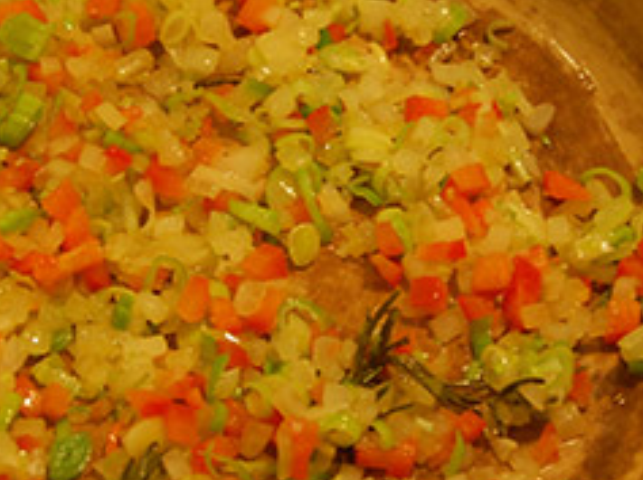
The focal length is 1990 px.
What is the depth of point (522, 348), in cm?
44.2
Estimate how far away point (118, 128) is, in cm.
47.2
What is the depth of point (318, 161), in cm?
47.0
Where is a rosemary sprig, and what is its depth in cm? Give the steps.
Position in the image: (432, 383)
Edge pixels: (356, 340), (519, 421)
Span in the image = sqrt((519 - 356)^2 + (421 - 340)^2) = 182 px
True span ≈ 4.0 cm
Distance from the camera = focal length * true span / span in the image = 1990 * 4.0 / 182 = 43.7 cm
